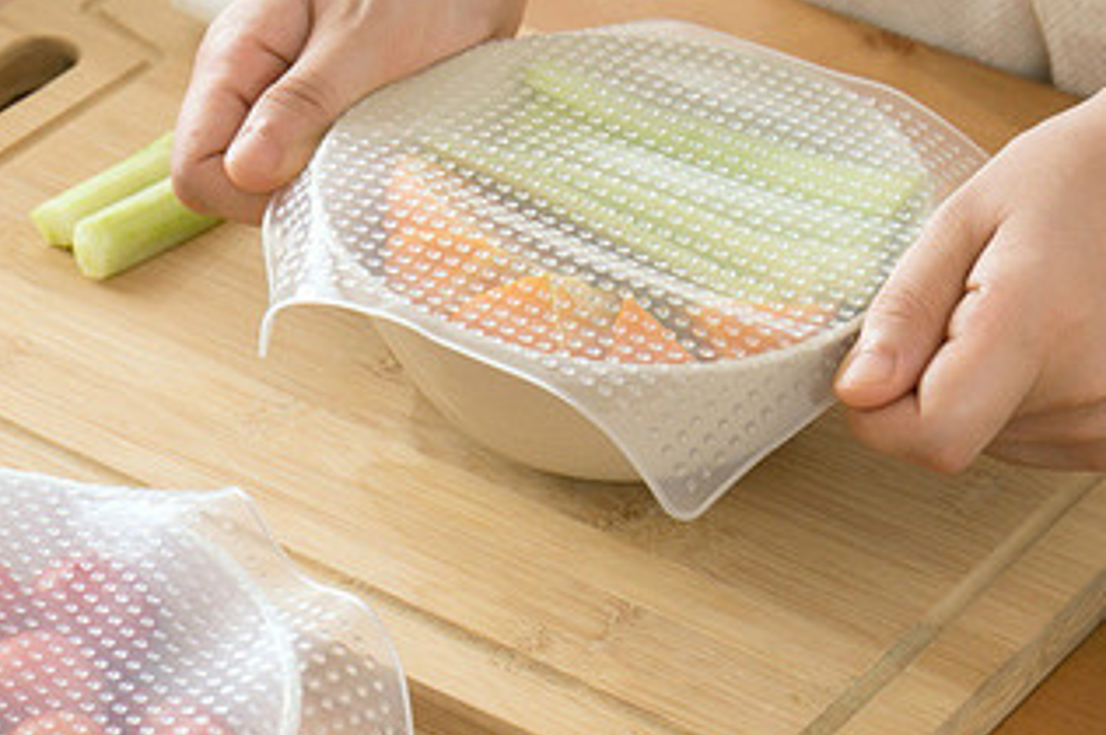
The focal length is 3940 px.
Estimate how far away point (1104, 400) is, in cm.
120.5
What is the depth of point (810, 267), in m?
1.216
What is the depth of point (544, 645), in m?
1.191
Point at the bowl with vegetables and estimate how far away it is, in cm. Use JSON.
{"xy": [617, 243], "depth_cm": 122.0}
